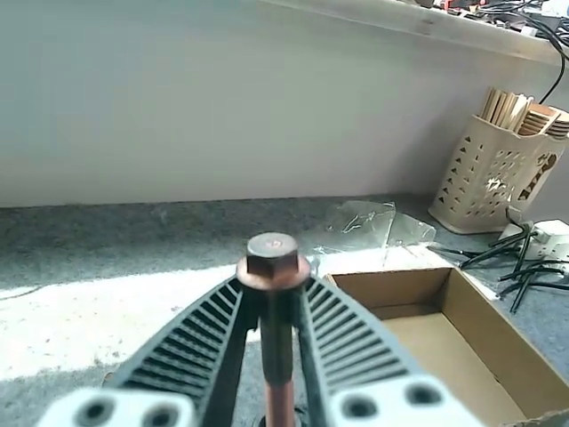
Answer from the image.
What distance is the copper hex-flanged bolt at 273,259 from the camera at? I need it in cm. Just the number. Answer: 11.0
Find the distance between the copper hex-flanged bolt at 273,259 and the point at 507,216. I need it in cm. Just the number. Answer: 58.3
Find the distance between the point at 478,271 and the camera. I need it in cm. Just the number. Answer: 50.5
